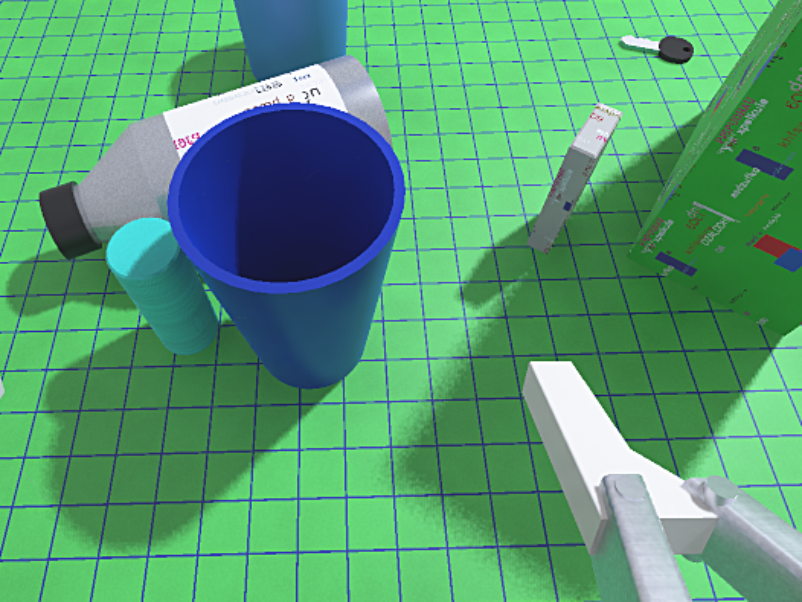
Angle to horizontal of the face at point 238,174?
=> 84 degrees
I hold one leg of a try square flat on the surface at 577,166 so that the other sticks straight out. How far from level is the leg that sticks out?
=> 0 degrees
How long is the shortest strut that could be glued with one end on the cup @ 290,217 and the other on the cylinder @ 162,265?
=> 0.010 m
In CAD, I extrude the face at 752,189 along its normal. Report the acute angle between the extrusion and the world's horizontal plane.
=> 0 degrees
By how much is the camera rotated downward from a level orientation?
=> 63 degrees
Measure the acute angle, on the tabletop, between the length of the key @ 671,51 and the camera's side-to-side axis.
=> 15 degrees
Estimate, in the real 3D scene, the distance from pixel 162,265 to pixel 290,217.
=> 0.050 m
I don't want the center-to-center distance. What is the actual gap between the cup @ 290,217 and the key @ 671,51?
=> 0.220 m
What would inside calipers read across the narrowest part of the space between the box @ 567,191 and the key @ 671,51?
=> 0.124 m
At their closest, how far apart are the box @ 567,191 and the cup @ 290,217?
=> 0.076 m
